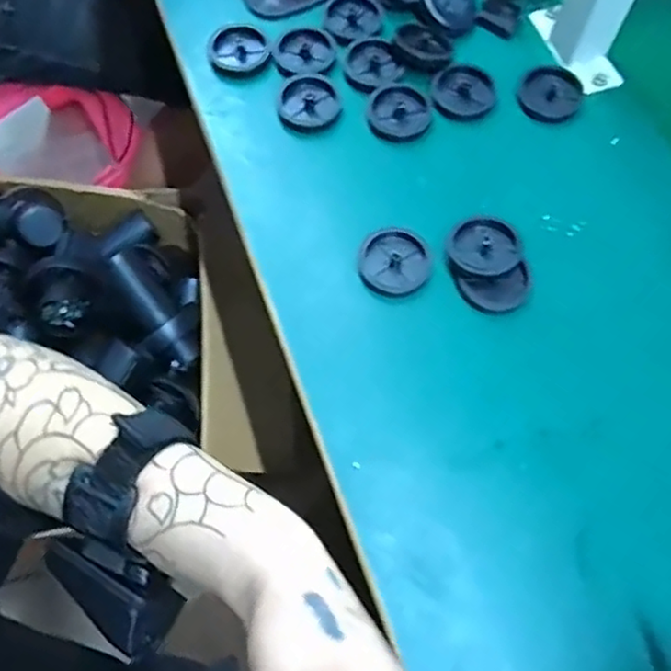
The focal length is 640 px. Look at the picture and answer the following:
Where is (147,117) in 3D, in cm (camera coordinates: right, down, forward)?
(-31.0, -36.0, 106.0)

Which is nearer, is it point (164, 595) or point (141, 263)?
point (164, 595)

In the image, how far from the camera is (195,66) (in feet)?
1.80

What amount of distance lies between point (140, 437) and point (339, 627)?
0.380 ft

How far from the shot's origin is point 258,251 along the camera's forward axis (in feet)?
1.57

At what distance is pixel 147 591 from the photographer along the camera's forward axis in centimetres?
29.2

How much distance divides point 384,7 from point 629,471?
431 mm

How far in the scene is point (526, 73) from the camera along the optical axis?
0.54 m

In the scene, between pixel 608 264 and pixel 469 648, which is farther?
pixel 608 264

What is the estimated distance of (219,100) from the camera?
533 millimetres

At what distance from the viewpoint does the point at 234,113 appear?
0.53m

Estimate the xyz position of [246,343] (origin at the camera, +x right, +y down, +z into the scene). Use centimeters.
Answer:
(-11.9, 1.0, 86.1)

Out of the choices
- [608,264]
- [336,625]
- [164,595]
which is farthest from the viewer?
[608,264]

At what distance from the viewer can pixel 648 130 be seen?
53.3 cm

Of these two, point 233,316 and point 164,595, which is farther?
point 233,316

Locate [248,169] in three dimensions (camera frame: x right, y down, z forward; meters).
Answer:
(-0.069, -0.132, 0.510)

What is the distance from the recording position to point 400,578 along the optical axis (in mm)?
391

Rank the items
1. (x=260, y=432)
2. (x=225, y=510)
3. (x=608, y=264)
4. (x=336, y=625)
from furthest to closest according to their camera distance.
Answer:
1. (x=260, y=432)
2. (x=608, y=264)
3. (x=225, y=510)
4. (x=336, y=625)

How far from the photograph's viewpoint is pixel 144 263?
0.89 metres

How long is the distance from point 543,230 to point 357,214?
0.469ft

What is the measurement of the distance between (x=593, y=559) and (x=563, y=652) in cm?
5.8

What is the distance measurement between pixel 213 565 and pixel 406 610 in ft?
0.56

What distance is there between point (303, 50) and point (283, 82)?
3.7 cm
